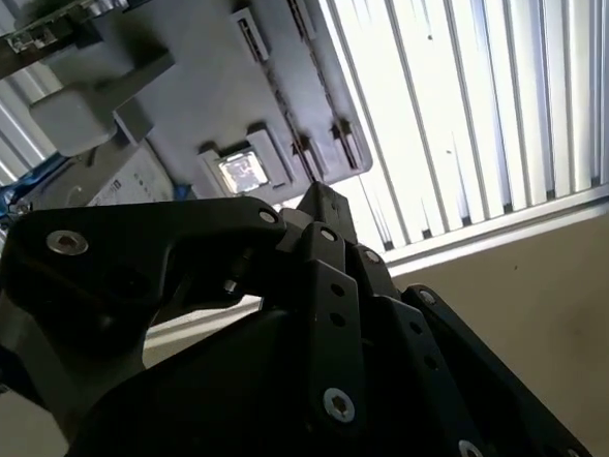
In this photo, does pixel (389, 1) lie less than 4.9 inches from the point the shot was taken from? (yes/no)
no
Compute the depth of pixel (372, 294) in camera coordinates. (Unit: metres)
0.105
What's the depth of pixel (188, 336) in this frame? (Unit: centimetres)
48.3
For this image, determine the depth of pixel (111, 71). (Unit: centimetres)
31.4
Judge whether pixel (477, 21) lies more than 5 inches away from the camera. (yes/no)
yes
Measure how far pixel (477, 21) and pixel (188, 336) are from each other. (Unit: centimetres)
42.8
